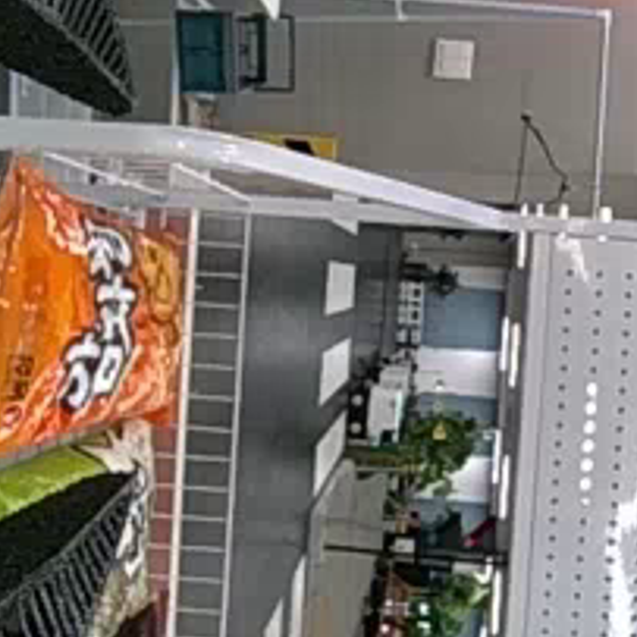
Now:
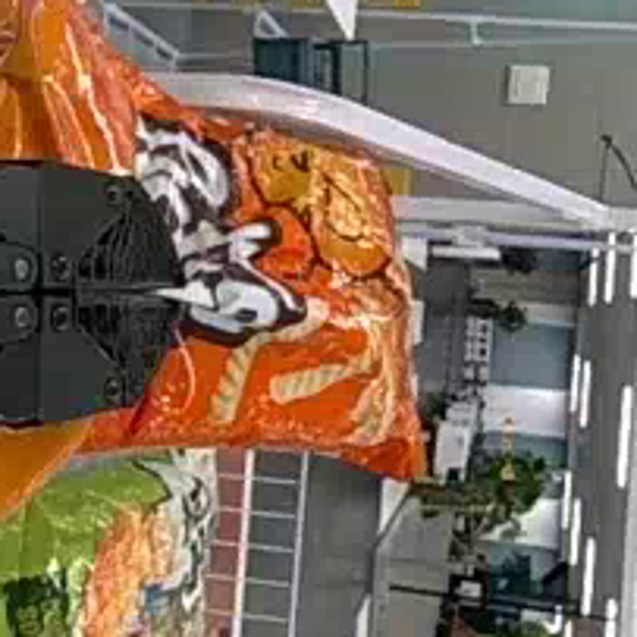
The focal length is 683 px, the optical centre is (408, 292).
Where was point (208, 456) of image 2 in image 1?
[144, 438]
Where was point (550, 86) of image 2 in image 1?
[475, 61]
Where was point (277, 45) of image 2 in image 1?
[201, 17]
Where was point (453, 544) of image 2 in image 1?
[387, 503]
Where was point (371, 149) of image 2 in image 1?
[285, 182]
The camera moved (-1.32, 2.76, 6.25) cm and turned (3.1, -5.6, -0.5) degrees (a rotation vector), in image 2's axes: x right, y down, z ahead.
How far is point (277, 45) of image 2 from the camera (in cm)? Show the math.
Match in image 1: (201, 17)
Lens distortion: small
Corrected for the turn = (201, 17) rotated by (-3.1, 5.6, 0.5) degrees = (277, 64)
Disparity in y = 64 - 45 = 19 px
Pixels from centre = 64 - 292 = -228 px
Depth = (focal length · move down - pixels from centre · move ahead) / disparity = (683 · 2.76 - (-228) · 6.25) / 19 = (1885.08 - (-1425)) / 19 = 3310.08 / 19 = 174.2 cm
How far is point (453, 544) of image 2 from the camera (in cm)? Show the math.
Match in image 1: (387, 503)
Lens distortion: small
Corrected for the turn = (387, 503) rotated by (-3.1, 5.6, 0.5) degrees = (452, 545)
Disparity in x = 452 - 453 = -1 px, too small to triangulate
Estimated depth ≈ 740.8 cm
